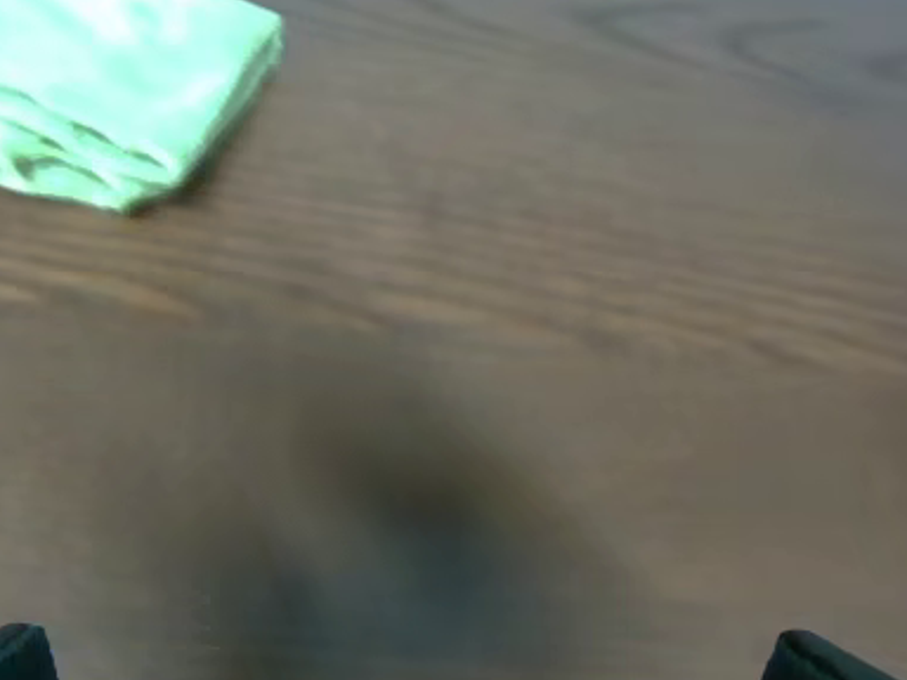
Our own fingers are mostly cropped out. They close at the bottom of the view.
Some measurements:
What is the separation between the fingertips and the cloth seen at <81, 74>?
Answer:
29.5 centimeters
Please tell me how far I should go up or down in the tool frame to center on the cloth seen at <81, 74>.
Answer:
5.3 centimeters up
